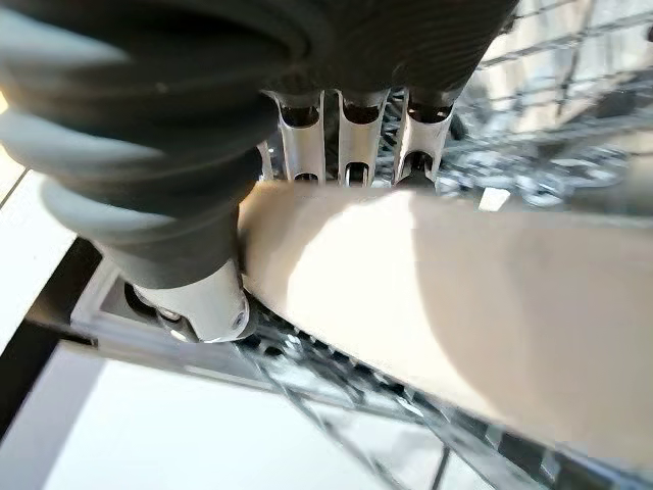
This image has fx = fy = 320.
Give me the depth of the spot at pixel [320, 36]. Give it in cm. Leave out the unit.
6
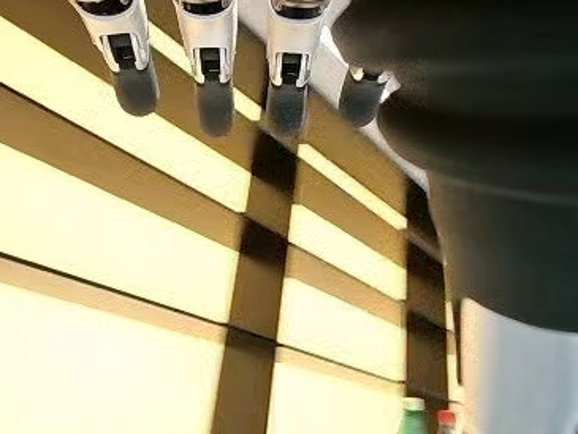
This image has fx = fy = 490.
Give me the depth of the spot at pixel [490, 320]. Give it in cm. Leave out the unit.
11
